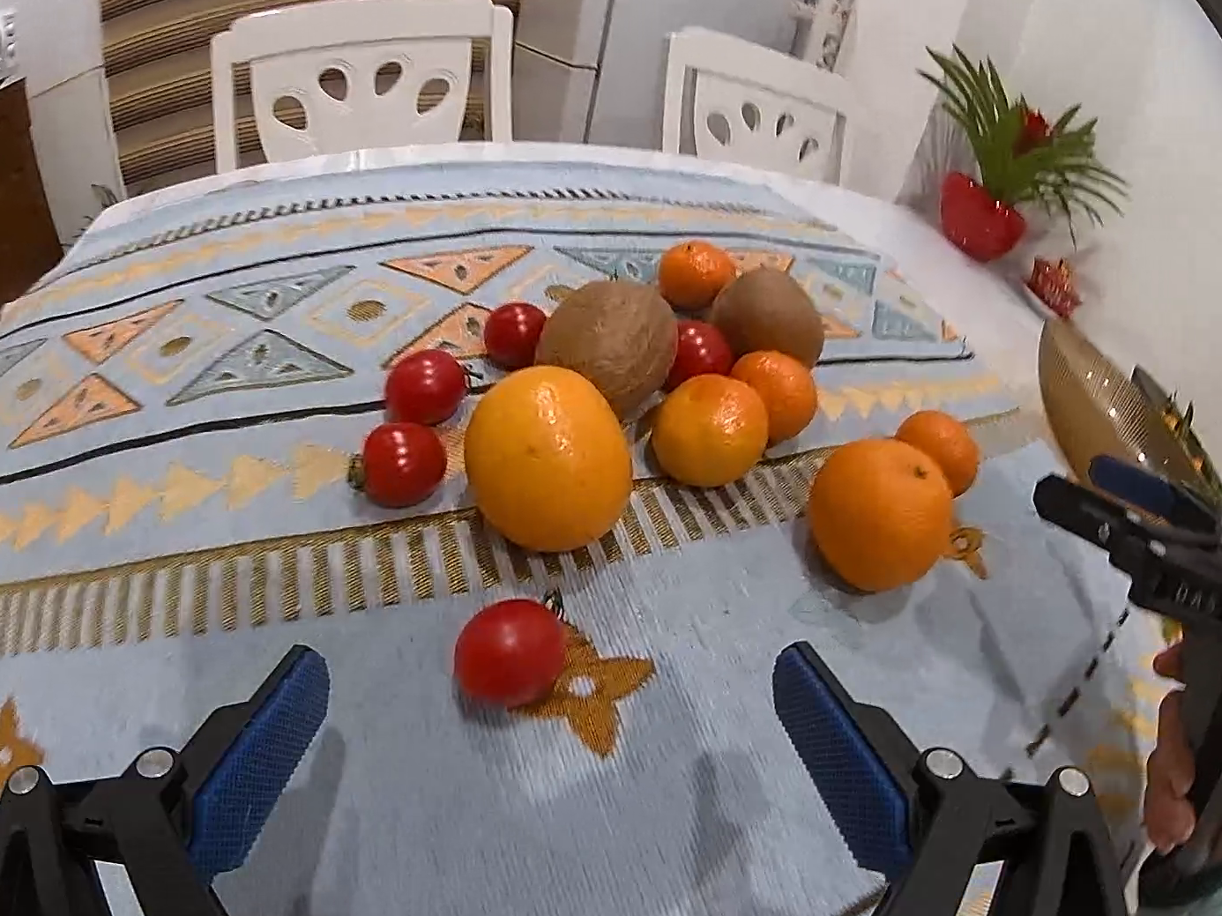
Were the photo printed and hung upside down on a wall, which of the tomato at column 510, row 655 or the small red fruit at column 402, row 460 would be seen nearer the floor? The small red fruit
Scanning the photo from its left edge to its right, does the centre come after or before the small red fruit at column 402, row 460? After
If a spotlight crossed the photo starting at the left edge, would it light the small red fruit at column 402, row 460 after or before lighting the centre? Before
